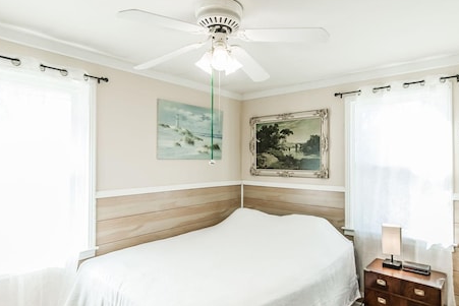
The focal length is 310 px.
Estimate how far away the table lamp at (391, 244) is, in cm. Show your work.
Endpoints: (391, 225), (392, 268)
Real size ≈ 38.2 cm
Apparent size = √((392 - 391)² + (268 - 225)²) = 43 px
Distance = focal length × real size / apparent size = 310 × 38.2 / 43 = 275.4 cm
